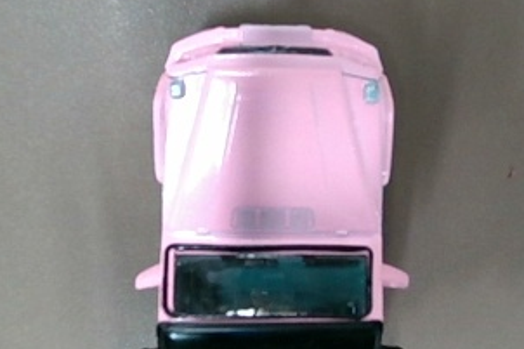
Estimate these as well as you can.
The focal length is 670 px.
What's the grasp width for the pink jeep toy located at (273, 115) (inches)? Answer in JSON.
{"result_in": 1.8}

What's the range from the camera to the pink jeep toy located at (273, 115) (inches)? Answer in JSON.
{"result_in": 5.1}

